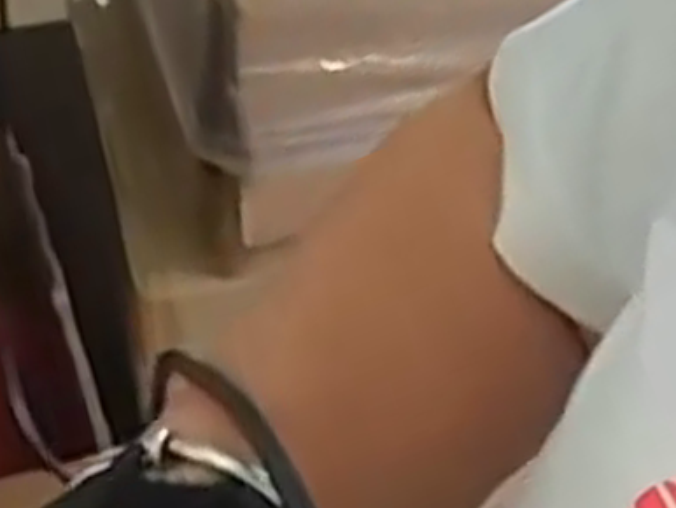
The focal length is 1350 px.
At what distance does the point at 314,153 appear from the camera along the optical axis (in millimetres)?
765

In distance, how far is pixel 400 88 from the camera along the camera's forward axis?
74.9 cm

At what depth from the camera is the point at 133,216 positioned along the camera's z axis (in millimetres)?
889

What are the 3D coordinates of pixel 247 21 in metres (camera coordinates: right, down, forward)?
(-0.048, -0.123, 0.713)

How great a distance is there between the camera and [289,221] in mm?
787

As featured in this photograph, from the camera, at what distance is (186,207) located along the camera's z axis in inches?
33.24

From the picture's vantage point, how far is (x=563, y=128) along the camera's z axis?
1.031 ft

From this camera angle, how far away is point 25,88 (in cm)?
110.2

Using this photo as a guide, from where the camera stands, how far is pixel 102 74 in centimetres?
98.4

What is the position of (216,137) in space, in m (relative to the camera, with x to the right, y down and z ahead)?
(-0.069, -0.066, 0.760)

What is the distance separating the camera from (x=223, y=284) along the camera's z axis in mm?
817

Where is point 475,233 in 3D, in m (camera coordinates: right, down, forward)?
(0.033, -0.005, 0.333)
